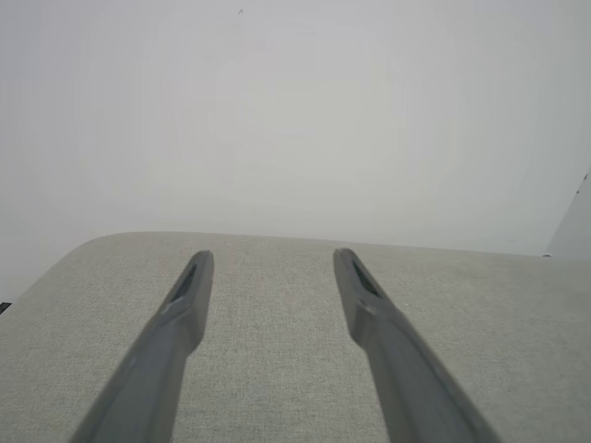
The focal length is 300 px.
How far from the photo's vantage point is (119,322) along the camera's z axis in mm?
303

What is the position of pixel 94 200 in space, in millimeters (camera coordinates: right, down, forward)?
(-431, -44, 608)

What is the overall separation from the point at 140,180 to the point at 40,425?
1.561 feet

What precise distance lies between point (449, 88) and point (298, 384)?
57.1cm

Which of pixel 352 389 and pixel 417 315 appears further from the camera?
pixel 417 315

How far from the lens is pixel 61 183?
584mm

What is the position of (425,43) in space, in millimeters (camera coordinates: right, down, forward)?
(220, -305, 515)

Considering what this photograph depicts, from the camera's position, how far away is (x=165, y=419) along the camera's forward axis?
6.2cm

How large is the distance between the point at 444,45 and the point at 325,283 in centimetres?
46.1

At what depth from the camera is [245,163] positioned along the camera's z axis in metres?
0.599

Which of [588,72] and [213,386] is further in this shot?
[588,72]

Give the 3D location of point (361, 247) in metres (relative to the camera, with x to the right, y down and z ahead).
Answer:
(0.102, 0.040, 0.494)

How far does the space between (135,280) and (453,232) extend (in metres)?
0.682

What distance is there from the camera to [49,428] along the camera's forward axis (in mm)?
204

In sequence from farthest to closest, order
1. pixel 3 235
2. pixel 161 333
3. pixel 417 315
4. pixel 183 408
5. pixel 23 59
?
pixel 3 235, pixel 23 59, pixel 417 315, pixel 183 408, pixel 161 333

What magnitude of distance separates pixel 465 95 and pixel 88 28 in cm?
68.1

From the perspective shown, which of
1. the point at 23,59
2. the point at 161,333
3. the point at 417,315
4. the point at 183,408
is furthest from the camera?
the point at 23,59

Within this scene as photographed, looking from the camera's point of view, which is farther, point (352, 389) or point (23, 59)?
point (23, 59)

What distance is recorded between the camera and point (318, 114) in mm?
567

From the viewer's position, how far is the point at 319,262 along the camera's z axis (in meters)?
0.433

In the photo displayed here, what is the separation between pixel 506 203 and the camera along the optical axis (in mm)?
715

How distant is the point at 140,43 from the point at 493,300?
651 millimetres

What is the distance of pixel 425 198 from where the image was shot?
0.683 m
